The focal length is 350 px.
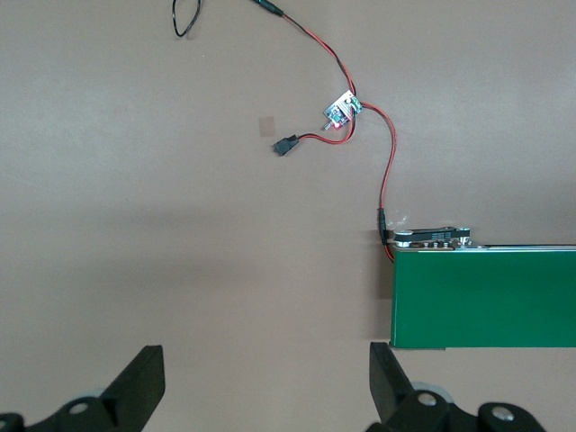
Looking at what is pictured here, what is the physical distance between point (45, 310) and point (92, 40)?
44.7 centimetres

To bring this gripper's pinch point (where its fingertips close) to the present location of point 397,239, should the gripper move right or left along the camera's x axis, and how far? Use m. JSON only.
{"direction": "right", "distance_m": 0.163}

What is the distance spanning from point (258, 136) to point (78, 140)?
0.283 metres

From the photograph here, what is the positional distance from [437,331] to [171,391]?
0.461 m

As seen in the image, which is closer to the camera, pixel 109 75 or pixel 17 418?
pixel 17 418

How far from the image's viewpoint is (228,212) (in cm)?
55.9

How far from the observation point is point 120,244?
0.570 metres

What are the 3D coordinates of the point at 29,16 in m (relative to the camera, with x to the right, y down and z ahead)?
(-0.387, -0.301, 0.514)

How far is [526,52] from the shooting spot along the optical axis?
513mm

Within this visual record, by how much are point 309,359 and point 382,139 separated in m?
0.386

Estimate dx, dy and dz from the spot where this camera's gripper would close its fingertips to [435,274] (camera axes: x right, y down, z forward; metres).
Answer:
(0.219, 0.016, 0.338)

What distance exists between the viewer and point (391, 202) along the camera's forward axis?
553mm

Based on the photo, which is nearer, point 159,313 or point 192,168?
point 192,168

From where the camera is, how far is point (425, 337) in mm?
515

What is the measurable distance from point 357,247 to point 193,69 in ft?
1.230

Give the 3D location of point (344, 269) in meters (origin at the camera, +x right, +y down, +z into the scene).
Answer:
(0.088, 0.081, 0.573)

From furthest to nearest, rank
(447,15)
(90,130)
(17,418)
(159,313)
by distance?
(159,313), (90,130), (447,15), (17,418)

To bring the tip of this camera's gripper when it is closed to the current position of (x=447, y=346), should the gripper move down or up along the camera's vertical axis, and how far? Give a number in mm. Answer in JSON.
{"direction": "down", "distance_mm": 126}

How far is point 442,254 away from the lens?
496mm

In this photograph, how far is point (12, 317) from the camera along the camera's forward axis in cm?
59.2

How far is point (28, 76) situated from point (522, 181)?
781 millimetres

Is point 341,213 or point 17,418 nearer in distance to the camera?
point 17,418

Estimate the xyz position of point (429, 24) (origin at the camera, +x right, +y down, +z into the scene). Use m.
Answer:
(0.204, -0.287, 0.508)

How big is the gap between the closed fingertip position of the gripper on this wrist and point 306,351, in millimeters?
465

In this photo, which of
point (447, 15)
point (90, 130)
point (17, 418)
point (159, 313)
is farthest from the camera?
point (159, 313)

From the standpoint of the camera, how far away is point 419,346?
51.8 cm

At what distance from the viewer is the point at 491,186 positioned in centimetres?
54.7
